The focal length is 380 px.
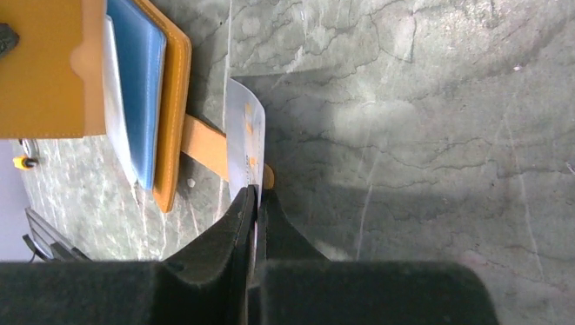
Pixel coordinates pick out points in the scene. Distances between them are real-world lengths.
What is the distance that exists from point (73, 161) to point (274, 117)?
30.4cm

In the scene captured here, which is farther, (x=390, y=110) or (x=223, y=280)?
(x=390, y=110)

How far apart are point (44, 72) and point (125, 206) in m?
0.128

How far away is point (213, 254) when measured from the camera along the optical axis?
0.082 metres

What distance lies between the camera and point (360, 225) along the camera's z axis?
0.424 ft

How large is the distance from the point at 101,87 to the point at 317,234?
0.151m

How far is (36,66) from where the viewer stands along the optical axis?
19.1 cm

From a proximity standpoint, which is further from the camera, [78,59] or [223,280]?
[78,59]

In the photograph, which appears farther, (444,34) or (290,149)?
(290,149)

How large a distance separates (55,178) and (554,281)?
0.497 m

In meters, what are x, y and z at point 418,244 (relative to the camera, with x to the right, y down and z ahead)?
(0.039, 0.025, 0.115)

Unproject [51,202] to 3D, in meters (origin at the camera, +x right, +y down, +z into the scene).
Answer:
(-0.321, 0.055, 0.503)

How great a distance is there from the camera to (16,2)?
0.570 feet

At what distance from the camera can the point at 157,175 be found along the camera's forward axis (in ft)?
0.649

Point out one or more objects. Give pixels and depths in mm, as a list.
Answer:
- pale credit card [246, 138]: 152 mm

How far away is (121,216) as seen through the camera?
0.307 meters

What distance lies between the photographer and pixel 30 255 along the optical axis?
2.293ft

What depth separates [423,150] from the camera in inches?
4.15
